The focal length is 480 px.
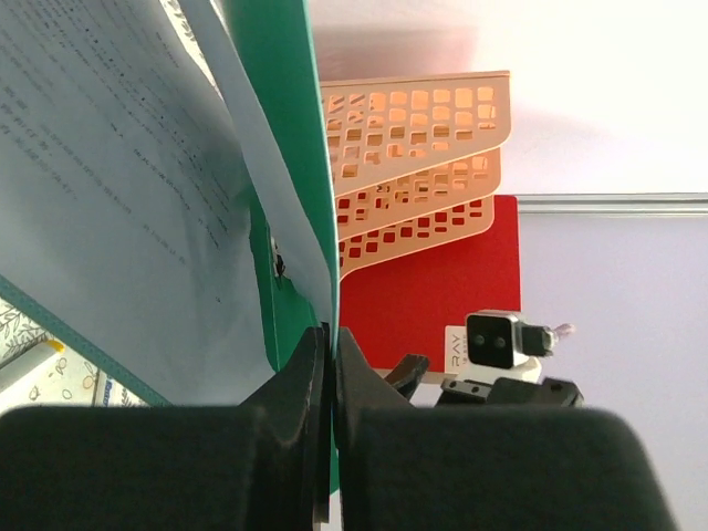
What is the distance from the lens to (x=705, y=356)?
0.772m

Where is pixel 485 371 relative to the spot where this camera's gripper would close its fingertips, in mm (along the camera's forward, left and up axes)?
(224, -109, -62)

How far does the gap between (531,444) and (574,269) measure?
0.900m

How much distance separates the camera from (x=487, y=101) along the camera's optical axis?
0.451 metres

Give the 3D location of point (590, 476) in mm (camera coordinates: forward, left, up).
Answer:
(31, -15, -14)

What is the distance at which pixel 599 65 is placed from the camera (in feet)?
1.696

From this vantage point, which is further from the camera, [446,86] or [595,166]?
[595,166]

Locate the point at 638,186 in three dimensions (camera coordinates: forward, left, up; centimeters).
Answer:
(81.9, -48.2, 13.4)

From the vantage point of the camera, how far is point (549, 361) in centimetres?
81.8

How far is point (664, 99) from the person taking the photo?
56.8 centimetres

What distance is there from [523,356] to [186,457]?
363 mm

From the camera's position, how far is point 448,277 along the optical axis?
24.04 inches

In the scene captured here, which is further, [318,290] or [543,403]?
[543,403]

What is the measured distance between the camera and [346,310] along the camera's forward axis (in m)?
0.610

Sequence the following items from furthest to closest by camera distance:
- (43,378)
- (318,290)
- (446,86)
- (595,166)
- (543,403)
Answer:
(595,166), (446,86), (543,403), (43,378), (318,290)

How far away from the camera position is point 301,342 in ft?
0.401

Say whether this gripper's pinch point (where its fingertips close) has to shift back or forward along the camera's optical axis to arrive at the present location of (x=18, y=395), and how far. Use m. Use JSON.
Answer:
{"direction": "forward", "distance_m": 0.093}

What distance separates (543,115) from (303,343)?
0.596 meters

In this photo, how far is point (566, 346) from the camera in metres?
0.821

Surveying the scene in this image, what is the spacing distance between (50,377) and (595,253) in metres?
0.844

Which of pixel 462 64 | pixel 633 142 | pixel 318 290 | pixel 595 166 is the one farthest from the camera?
pixel 595 166

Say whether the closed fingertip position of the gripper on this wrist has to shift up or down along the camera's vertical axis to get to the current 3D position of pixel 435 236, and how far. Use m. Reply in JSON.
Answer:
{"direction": "up", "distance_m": 0.056}

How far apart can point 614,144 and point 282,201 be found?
0.687 meters

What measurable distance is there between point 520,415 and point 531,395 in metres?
0.305

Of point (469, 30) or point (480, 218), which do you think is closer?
point (469, 30)

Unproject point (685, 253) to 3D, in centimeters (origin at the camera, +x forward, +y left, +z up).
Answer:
(82.1, -56.2, 2.0)

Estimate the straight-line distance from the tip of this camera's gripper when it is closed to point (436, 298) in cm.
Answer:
47.0
